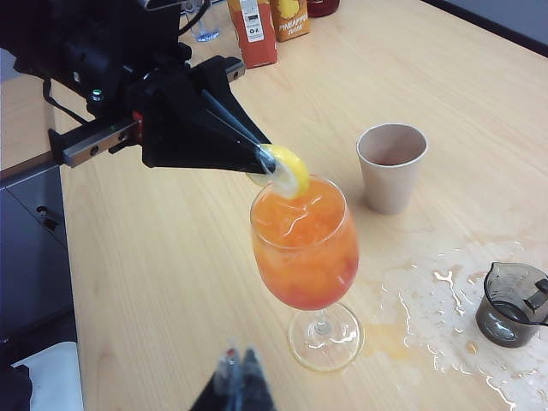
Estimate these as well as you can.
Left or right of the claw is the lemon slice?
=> right
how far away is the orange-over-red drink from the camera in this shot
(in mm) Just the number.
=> 240
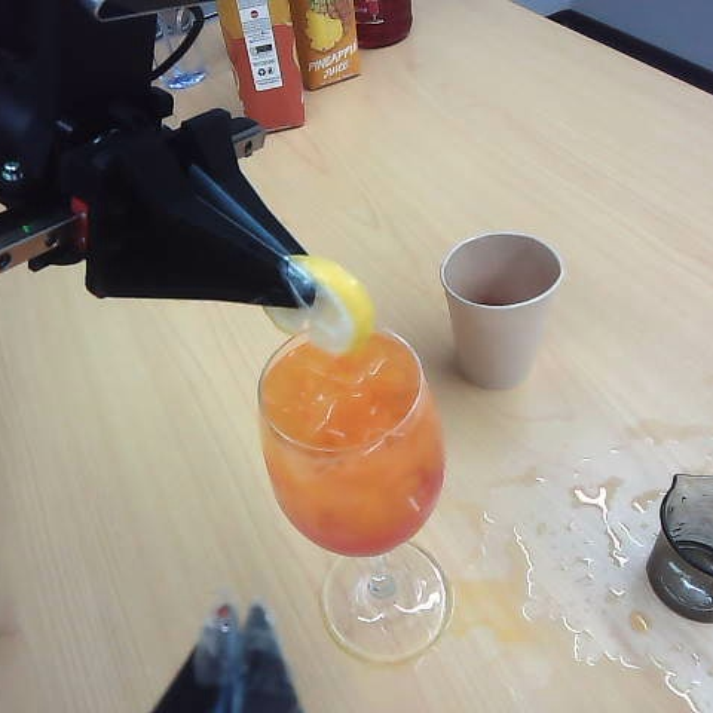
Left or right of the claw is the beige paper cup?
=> right
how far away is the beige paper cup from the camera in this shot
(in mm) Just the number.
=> 480
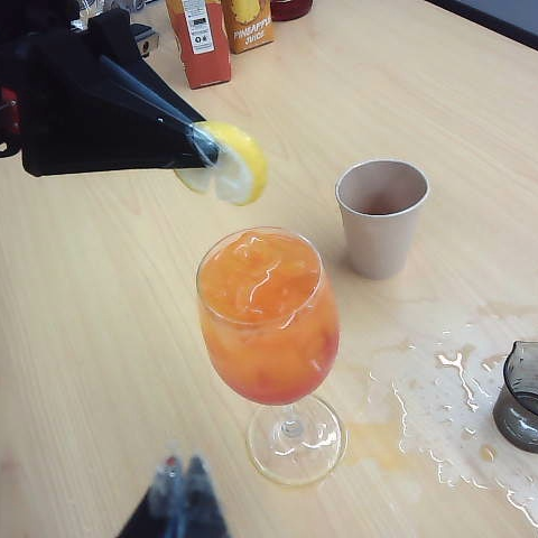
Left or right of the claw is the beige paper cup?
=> right
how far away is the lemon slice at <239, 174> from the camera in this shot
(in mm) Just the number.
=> 228
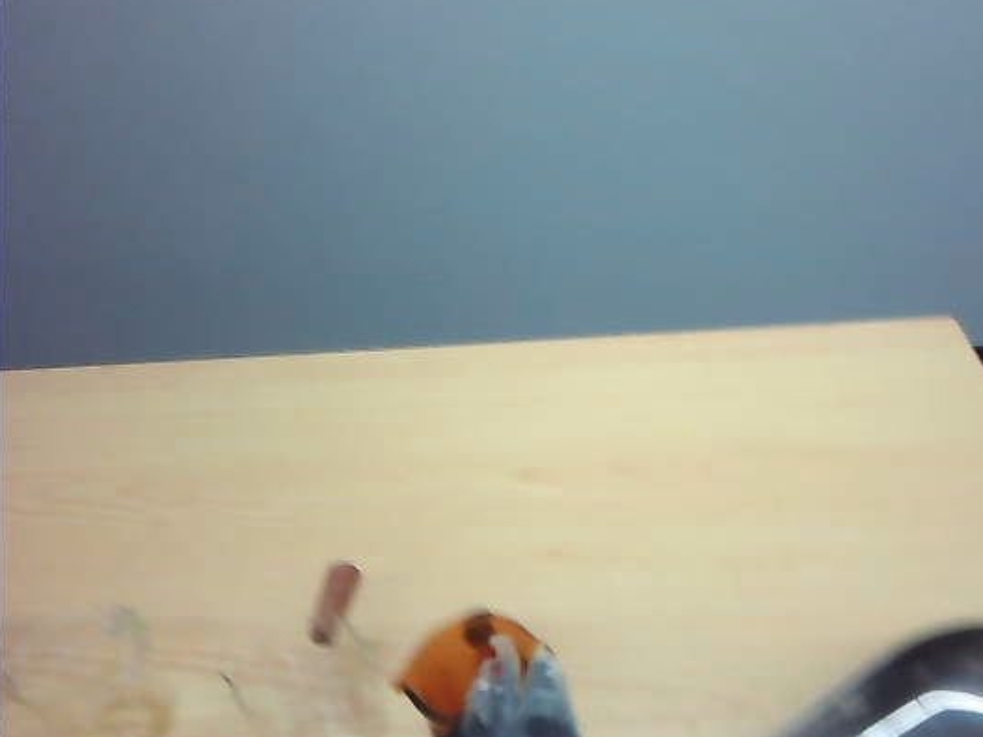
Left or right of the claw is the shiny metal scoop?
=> right
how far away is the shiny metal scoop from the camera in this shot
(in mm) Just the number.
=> 374
